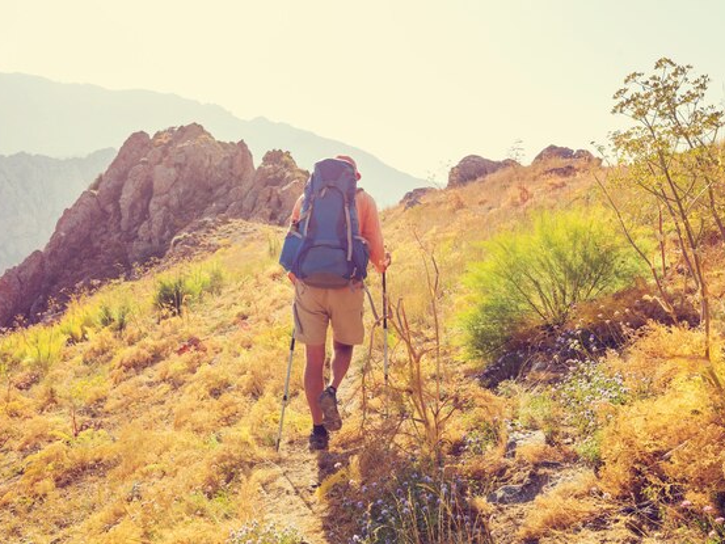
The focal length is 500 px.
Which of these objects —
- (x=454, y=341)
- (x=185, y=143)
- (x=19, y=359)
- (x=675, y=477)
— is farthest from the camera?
(x=185, y=143)

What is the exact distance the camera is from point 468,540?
2.28 m

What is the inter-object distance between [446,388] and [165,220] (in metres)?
29.5

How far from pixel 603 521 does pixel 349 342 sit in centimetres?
205

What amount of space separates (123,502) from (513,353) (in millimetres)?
3350

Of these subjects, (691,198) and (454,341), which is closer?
(691,198)

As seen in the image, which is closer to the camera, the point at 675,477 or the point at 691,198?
the point at 675,477

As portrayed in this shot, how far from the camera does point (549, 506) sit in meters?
2.44

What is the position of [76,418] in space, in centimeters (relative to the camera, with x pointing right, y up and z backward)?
(-343, -176, -594)

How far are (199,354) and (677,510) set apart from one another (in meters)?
6.20

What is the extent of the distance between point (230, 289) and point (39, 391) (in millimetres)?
4782

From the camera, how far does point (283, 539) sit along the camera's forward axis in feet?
9.10

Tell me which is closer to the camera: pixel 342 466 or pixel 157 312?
pixel 342 466

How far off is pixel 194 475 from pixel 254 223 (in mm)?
23866

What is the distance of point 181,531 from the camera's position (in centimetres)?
305

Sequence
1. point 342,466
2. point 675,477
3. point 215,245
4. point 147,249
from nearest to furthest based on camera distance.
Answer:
point 675,477
point 342,466
point 215,245
point 147,249

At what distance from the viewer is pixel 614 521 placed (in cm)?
230

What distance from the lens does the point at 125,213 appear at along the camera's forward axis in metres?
31.1

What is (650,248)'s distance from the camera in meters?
4.90

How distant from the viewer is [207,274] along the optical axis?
1212cm

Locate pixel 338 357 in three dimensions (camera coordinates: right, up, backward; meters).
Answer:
(-0.19, -0.67, -3.96)

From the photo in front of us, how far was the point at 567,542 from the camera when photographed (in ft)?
7.38

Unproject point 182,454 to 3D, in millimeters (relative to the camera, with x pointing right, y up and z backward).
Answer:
(-1552, -1573, -4290)
